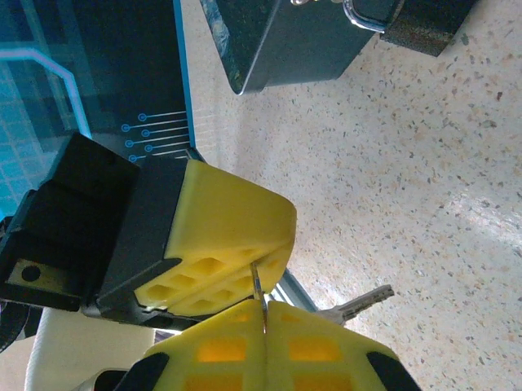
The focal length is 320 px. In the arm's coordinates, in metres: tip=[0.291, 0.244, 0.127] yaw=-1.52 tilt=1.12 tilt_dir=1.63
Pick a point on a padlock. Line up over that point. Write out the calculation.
Padlock: pixel (424, 24)
Where the gripper would land: (511, 221)
Offset right in the picture ≈ -0.047 m
Offset up in the picture ≈ 0.077 m
Picture right, in the arm's axes = (cos(yaw), sin(yaw)) = (cos(-1.52), sin(-1.52)) = (0.051, -0.999)
Picture up, in the arm's axes = (-sin(yaw), cos(yaw)) = (0.999, 0.051)
Move = offset right * picture right + offset up * picture up = -0.047 * (0.051, -0.999) + 0.077 * (0.999, 0.051) = (0.075, 0.051) m
Goal = tip + move = (0.291, 0.244) + (0.075, 0.051) = (0.366, 0.295) m
Length of the move = sqrt(0.075^2 + 0.051^2) = 0.091 m
Already lined up (within 0.02 m)? 0.091 >= 0.02, so no
